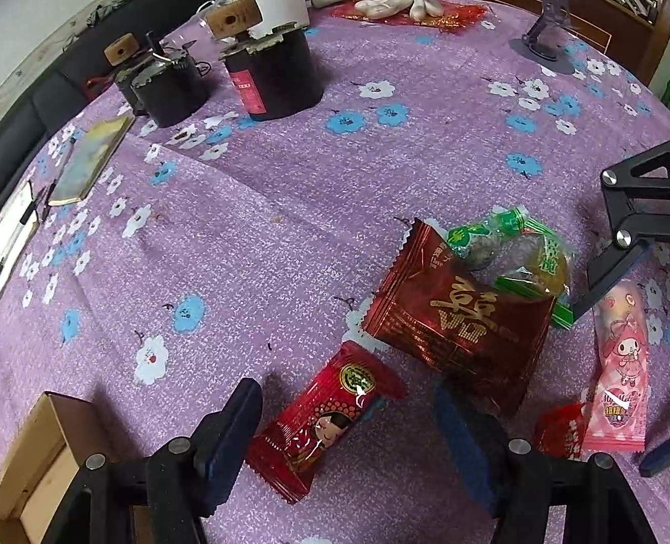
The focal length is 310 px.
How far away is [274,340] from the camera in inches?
5.27

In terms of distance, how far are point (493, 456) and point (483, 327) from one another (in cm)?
5.3

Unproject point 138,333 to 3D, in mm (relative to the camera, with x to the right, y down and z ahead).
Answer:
(-108, 31, 144)

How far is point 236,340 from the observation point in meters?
0.136

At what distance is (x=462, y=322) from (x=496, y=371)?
2.3cm

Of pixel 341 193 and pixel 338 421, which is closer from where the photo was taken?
pixel 338 421

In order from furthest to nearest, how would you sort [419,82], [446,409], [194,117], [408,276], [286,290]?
1. [194,117]
2. [419,82]
3. [286,290]
4. [408,276]
5. [446,409]

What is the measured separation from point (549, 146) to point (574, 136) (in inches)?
1.53

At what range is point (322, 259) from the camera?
0.147 meters

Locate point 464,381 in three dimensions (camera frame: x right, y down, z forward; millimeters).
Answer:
(50, 42, 107)

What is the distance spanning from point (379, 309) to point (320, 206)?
0.216ft

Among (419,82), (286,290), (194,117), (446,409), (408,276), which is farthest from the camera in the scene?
(194,117)

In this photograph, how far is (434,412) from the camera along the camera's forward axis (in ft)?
0.368

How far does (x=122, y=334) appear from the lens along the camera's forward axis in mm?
145

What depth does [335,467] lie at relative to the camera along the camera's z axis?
0.108m

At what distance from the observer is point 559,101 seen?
0.618ft

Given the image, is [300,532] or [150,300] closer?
[300,532]

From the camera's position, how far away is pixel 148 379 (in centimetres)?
13.2

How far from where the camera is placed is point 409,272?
122 millimetres

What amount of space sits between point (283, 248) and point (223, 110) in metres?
0.156

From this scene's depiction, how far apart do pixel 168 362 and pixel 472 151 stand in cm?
20.7

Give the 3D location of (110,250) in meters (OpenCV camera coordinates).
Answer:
(-0.155, -0.019, 0.174)
